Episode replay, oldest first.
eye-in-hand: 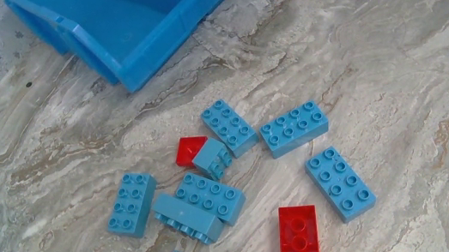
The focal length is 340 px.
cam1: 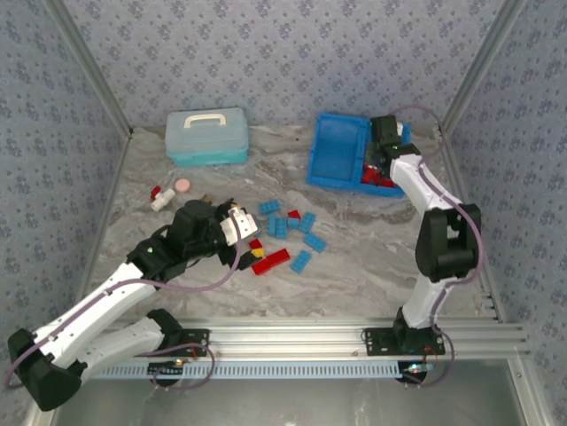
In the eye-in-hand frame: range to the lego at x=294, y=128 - 33.5 cm
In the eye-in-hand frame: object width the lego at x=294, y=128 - 3.4 cm
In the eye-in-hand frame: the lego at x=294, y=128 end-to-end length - 6.3 cm
